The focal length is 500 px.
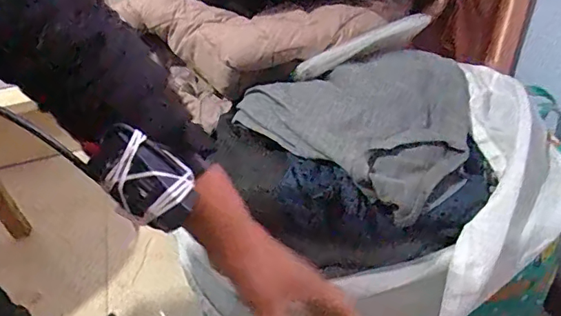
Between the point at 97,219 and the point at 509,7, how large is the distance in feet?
3.095

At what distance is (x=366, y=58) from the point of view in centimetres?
70.9

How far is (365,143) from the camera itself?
582 millimetres

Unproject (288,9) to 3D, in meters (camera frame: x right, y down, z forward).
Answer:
(0.011, -0.214, 0.727)

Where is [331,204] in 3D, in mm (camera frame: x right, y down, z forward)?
(59, 54, 583)

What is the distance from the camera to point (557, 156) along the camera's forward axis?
0.678 m

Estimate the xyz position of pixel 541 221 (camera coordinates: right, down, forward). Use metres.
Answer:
(0.314, 0.077, 0.607)

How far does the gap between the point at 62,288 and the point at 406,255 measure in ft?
2.884

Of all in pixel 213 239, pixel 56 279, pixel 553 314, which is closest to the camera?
pixel 213 239

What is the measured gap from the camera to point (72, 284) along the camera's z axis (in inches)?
45.29

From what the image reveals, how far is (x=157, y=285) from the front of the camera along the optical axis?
1.100m

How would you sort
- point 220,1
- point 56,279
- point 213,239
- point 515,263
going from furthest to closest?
point 56,279 → point 220,1 → point 515,263 → point 213,239

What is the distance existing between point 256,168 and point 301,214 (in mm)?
81

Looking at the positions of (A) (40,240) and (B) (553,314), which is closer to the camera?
(B) (553,314)

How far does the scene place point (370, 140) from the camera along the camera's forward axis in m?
0.584

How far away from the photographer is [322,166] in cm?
57.6

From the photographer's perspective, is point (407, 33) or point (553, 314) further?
point (553, 314)

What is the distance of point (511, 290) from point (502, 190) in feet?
0.606

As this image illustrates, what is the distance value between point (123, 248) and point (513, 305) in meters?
0.806

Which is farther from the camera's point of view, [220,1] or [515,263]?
[220,1]

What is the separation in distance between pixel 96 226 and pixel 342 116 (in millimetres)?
765

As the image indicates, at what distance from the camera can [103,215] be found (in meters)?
1.154

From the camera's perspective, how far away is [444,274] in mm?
548
